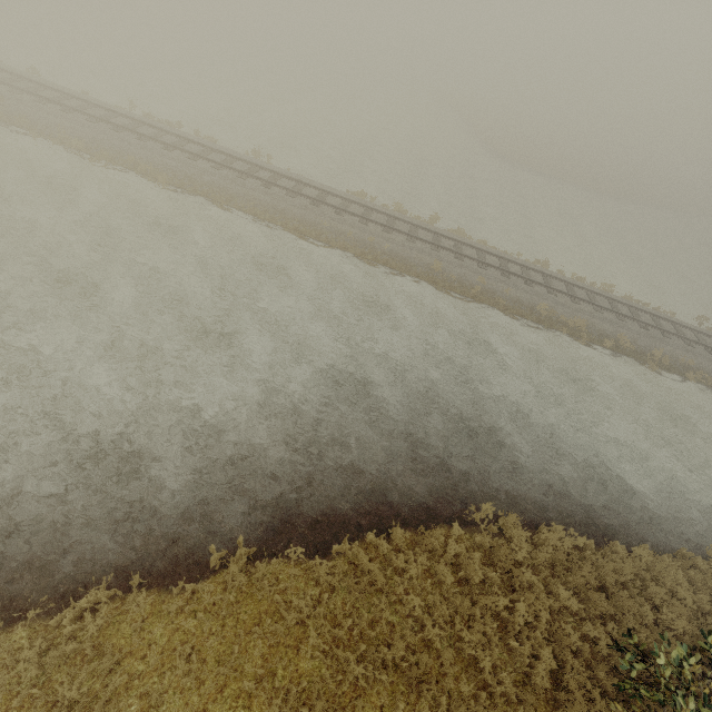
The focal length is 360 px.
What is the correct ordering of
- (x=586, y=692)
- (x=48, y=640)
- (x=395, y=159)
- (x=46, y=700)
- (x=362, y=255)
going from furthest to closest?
(x=395, y=159), (x=362, y=255), (x=586, y=692), (x=48, y=640), (x=46, y=700)

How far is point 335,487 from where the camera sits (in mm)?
9914

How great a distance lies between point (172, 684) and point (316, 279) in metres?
13.9

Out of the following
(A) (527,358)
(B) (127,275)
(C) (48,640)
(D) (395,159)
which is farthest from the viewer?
(D) (395,159)

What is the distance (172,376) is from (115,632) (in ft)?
21.0

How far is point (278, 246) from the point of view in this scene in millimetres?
17594

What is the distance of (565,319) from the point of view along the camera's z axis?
19.1 m

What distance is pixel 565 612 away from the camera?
919 cm

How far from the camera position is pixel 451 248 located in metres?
20.0

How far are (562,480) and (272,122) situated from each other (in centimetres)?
3296

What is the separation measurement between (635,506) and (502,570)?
6620 mm

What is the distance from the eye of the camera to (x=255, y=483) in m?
9.44

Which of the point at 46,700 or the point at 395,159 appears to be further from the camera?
the point at 395,159

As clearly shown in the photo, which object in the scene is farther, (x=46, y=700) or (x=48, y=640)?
(x=48, y=640)

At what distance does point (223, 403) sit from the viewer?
10.9 meters

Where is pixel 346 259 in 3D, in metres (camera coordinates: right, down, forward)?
(-0.49, -4.96, 18.36)

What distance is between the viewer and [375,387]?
1289 centimetres

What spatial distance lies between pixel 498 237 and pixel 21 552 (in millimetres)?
28513

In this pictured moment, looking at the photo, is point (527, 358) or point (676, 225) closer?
point (527, 358)
